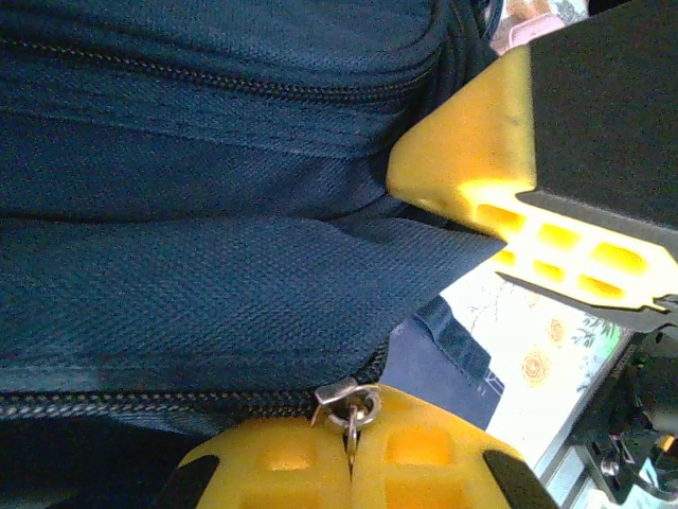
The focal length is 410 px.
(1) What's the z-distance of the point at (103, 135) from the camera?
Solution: 3.6 inches
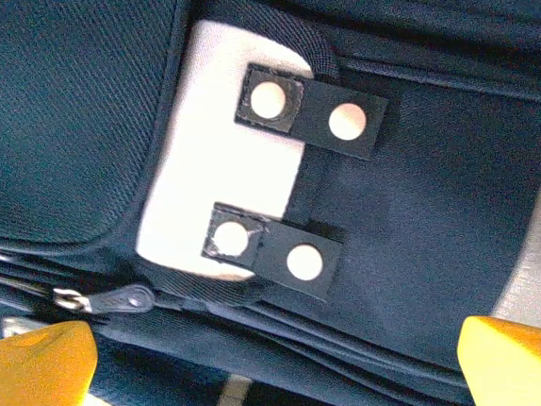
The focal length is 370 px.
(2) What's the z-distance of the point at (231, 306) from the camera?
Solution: 6.4 inches
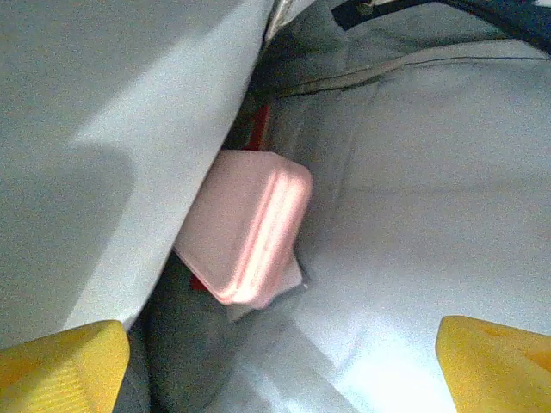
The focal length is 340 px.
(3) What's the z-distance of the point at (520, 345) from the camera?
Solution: 2.8 inches
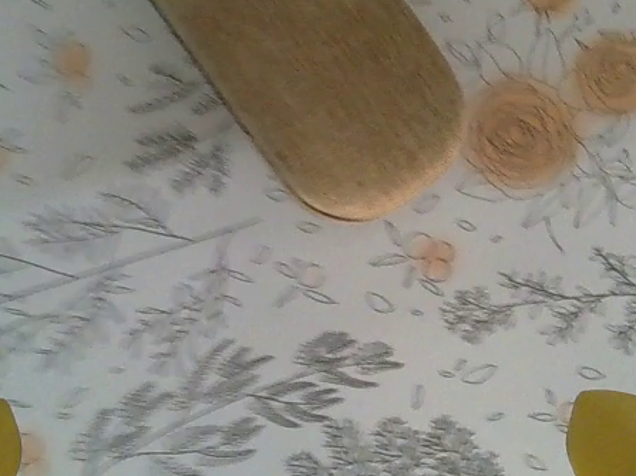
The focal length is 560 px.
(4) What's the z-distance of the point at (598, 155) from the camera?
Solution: 7.6 inches
